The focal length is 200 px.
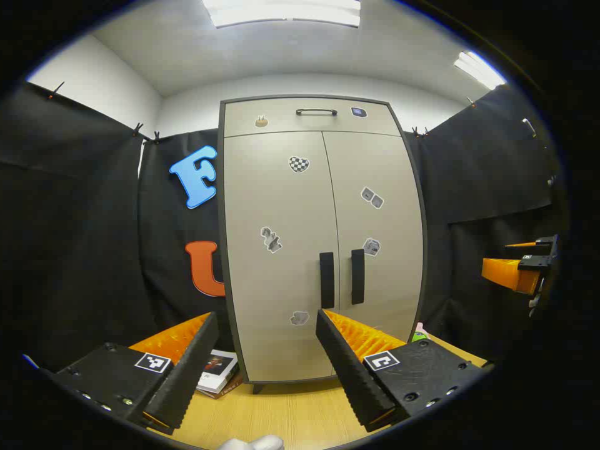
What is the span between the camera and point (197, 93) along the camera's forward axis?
4.265ft

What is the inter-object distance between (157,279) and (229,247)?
0.705m

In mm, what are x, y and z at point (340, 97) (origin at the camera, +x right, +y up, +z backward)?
(148, 453, -503)

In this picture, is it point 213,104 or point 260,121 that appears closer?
point 260,121

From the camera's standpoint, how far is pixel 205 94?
130.4 centimetres

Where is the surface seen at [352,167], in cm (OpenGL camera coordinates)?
(13.9, 16.4, -48.3)

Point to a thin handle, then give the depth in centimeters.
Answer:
[316,112], 48.5 centimeters

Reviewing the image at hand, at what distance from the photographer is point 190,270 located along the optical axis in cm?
82.8

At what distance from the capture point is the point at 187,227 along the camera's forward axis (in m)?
0.846

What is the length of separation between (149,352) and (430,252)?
102.1 cm

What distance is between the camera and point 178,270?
814 mm

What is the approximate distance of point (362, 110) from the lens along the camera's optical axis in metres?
0.507

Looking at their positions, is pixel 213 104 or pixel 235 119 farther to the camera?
pixel 213 104

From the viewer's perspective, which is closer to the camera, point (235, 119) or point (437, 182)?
point (235, 119)

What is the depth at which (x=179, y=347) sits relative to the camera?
0.077 metres

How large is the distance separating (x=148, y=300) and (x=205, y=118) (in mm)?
1542

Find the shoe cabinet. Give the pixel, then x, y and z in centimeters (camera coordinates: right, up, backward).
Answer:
(319, 237), at (4.6, -3.3, -45.7)

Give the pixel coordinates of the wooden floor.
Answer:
[279, 409]

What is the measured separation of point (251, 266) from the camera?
16.96 inches

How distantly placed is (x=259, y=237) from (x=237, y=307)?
0.199 meters
